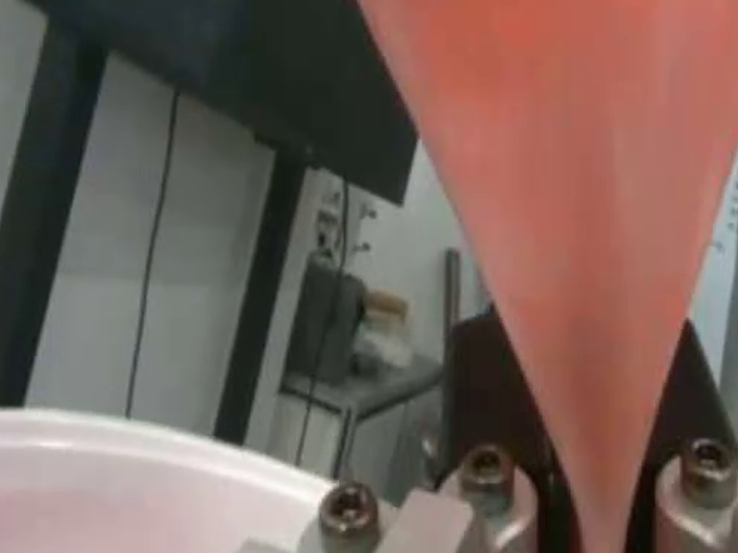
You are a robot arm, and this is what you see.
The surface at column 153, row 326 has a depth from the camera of 106.9cm.
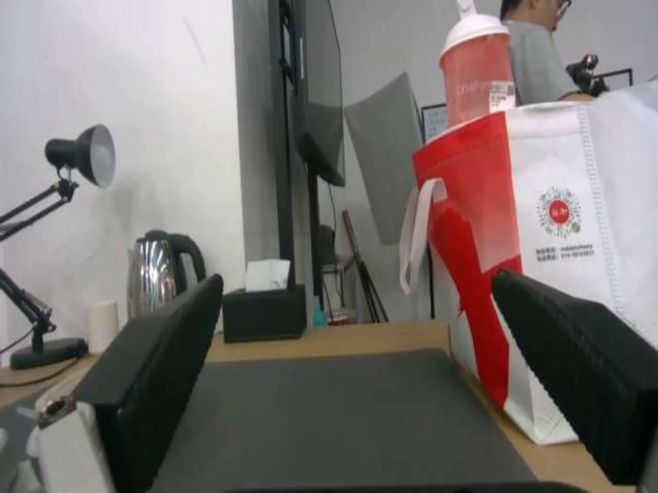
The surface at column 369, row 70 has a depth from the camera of 299.6cm.
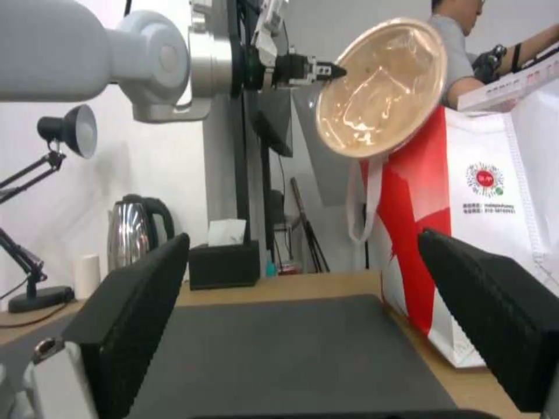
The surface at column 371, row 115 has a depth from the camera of 47.0cm.
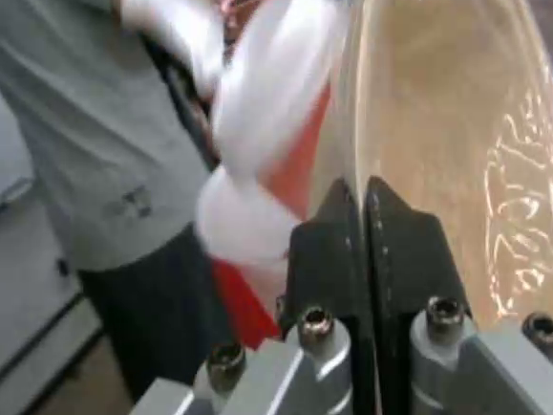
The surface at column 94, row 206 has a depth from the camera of 87.5cm.
